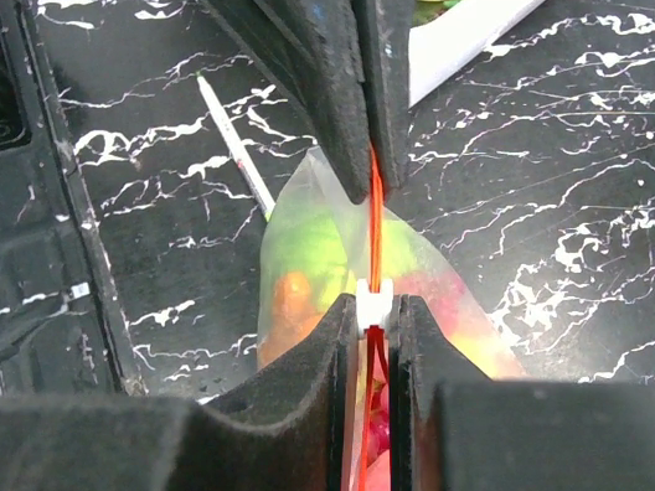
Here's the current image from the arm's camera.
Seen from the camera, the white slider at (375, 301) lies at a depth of 5 inches.
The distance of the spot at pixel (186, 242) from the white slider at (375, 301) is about 11 inches.
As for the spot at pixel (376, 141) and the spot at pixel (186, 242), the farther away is the spot at pixel (186, 242).
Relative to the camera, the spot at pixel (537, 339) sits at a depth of 15 inches.
